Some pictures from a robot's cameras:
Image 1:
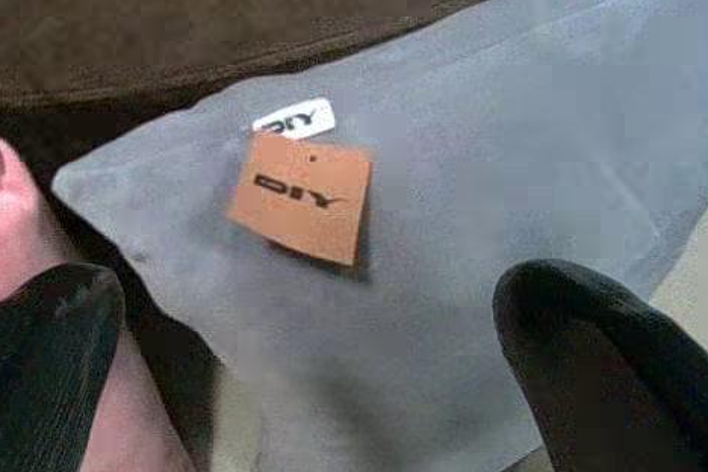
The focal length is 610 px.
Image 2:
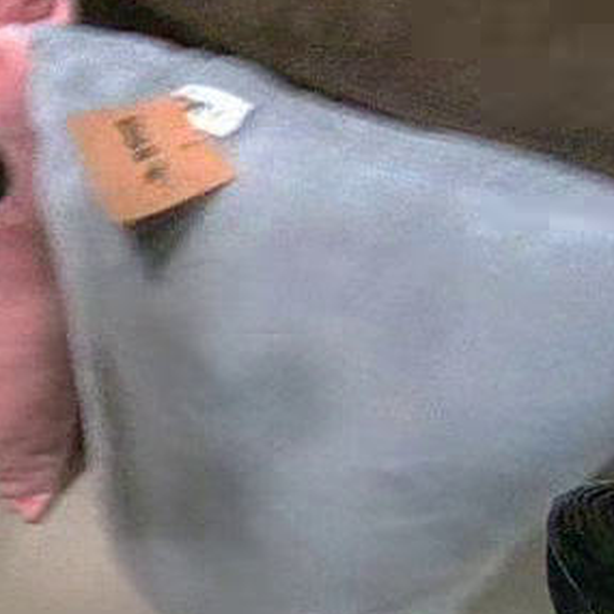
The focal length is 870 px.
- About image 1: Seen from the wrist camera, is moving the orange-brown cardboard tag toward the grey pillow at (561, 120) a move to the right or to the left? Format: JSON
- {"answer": "right"}
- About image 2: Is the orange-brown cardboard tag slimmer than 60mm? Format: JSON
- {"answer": true}
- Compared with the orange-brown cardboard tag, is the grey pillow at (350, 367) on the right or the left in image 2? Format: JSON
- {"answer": "right"}
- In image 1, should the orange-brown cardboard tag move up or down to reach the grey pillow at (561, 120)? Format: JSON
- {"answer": "up"}
